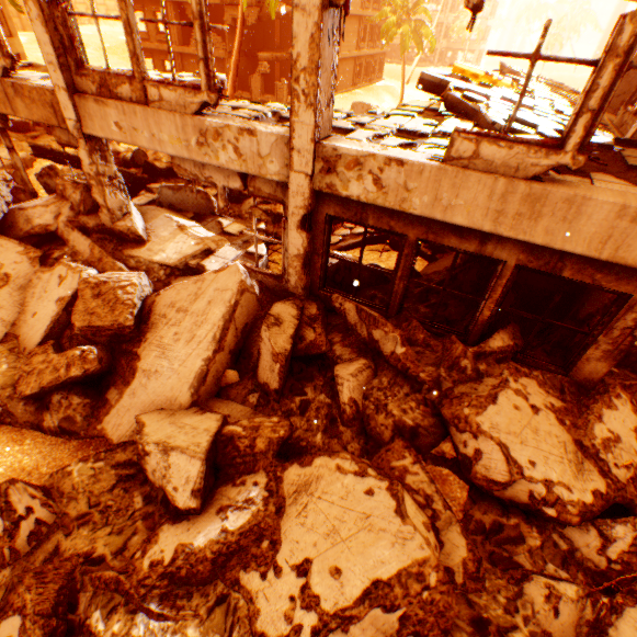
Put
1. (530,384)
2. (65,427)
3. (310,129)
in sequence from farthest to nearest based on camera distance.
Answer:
1. (65,427)
2. (530,384)
3. (310,129)

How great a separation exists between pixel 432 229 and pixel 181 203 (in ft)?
24.5

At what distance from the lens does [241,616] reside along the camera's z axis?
3109 mm

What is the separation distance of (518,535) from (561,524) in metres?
0.53

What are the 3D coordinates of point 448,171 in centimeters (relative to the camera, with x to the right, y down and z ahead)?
(163, -184, 450)

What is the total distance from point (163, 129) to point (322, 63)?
312 cm

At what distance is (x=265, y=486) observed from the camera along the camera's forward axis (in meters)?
4.04

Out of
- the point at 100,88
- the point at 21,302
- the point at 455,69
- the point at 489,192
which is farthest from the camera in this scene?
the point at 455,69

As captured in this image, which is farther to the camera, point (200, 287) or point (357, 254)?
point (357, 254)

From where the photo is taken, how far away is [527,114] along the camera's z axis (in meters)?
7.79

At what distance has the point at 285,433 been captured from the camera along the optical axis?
461 centimetres

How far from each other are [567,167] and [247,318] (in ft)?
15.9

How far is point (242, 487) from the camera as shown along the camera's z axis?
414cm

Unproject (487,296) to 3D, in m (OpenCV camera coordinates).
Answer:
(2.52, -0.32, 5.36)

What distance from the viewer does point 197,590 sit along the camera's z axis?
3440 millimetres

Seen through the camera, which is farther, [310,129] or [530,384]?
[530,384]

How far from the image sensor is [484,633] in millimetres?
3102

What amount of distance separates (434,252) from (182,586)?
8254 mm

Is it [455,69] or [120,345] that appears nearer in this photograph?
[120,345]

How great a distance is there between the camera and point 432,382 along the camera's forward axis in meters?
5.25

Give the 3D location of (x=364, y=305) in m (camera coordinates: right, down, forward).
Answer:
(0.83, -0.24, 6.50)

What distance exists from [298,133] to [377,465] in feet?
15.2

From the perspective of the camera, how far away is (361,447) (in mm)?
4997
